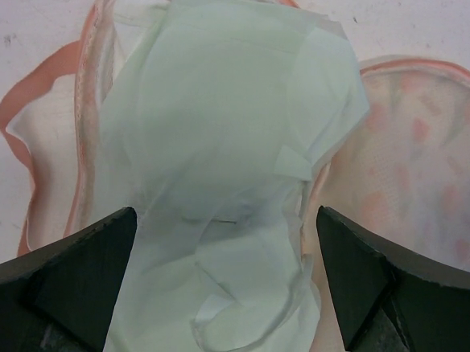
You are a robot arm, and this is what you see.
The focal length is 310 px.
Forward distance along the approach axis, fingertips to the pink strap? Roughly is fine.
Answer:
The pink strap is 119 mm ahead.
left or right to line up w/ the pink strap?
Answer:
Going by the photo, left.
